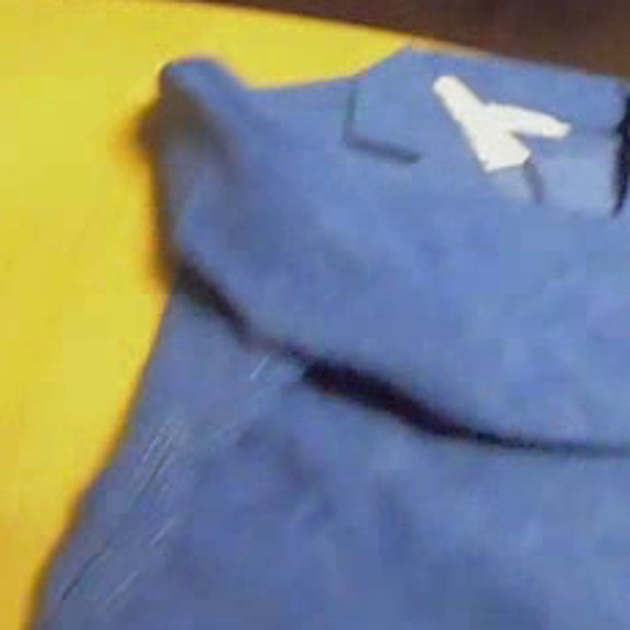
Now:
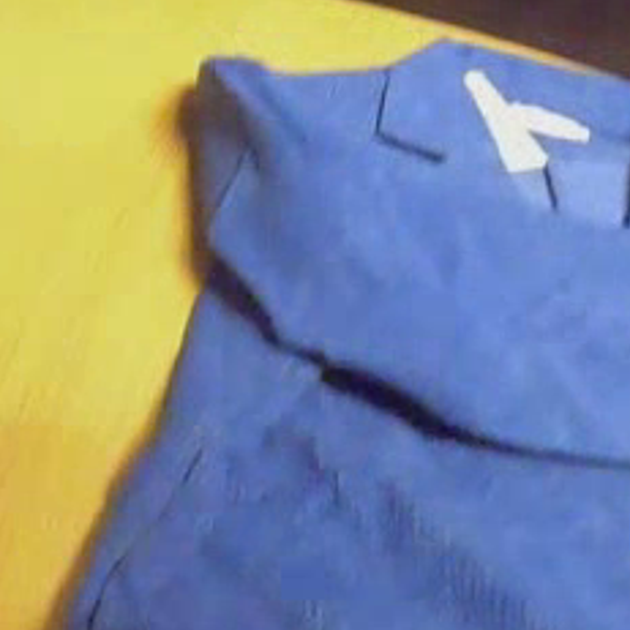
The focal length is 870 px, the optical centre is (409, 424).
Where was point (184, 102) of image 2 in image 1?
[144, 117]
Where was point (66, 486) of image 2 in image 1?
[34, 508]
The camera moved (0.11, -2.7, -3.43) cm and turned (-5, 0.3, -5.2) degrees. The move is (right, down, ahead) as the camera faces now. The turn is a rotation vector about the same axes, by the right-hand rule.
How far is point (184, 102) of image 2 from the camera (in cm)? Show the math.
Match in image 1: (144, 117)
Lens distortion: too large to triangulate
Estimated depth ≈ 41.5 cm
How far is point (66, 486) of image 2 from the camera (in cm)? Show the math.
Match in image 1: (34, 508)
Lens distortion: too large to triangulate
Estimated depth ≈ 27.8 cm
